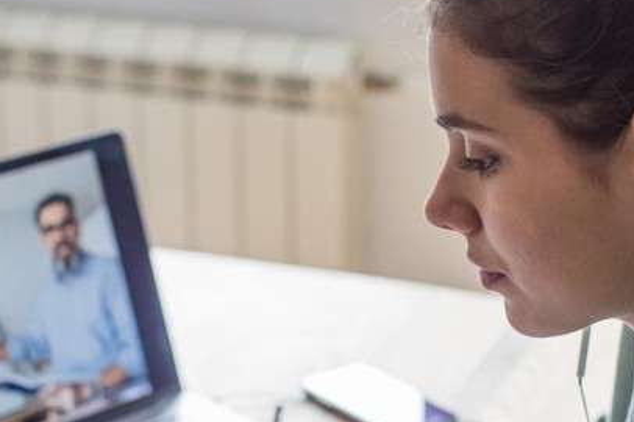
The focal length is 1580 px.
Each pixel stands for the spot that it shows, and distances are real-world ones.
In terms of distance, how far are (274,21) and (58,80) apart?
0.37 m

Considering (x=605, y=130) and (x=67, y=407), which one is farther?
(x=67, y=407)

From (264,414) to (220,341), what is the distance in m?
0.16

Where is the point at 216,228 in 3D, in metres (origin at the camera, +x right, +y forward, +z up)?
(-0.16, 2.53, -0.03)

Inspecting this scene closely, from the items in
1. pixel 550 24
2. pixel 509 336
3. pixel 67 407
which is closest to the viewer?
pixel 550 24

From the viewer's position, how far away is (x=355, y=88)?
2.38 metres

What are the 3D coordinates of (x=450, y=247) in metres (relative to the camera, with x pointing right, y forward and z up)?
(0.21, 2.48, -0.06)

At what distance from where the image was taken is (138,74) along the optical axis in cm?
250

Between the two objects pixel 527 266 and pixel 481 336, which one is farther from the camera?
pixel 481 336

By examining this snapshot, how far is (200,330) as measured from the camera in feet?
5.18

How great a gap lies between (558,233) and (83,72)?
67.4 inches

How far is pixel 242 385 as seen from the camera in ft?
4.80

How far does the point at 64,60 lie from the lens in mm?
2539

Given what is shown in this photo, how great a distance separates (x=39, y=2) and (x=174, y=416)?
1408 millimetres

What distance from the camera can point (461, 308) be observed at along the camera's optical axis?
163cm

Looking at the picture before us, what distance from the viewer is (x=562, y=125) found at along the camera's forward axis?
89 cm

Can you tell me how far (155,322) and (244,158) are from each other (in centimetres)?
109

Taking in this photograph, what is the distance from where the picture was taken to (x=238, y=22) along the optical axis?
251 cm

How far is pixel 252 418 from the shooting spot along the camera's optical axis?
1.40m

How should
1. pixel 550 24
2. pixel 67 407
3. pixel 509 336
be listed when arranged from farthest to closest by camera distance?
pixel 509 336, pixel 67 407, pixel 550 24

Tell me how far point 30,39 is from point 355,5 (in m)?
0.53

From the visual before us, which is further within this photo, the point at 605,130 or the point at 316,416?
the point at 316,416

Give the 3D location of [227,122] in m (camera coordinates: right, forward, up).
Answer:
(-0.14, 2.45, 0.14)
